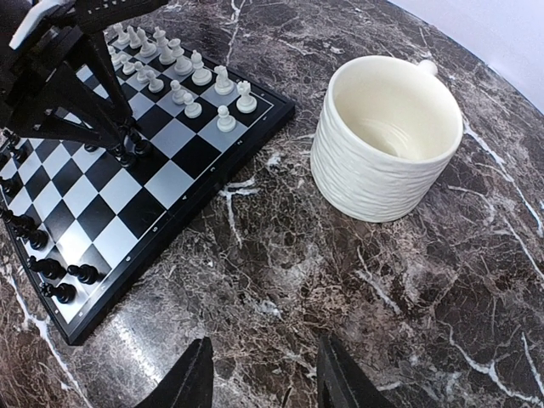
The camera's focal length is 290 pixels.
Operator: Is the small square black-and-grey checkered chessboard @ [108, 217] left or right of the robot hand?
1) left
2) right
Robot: 1
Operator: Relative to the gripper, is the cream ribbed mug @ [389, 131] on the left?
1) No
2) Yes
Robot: 1
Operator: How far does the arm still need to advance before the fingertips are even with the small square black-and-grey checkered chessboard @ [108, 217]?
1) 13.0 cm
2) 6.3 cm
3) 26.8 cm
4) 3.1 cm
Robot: 1
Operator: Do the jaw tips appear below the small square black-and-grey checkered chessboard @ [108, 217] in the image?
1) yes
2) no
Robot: 1
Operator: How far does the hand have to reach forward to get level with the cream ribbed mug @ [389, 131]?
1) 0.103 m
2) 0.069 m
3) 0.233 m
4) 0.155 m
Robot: 4
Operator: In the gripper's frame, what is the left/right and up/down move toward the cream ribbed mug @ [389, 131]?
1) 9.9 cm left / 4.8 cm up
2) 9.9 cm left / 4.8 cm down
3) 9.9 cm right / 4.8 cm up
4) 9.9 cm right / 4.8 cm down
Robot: 3
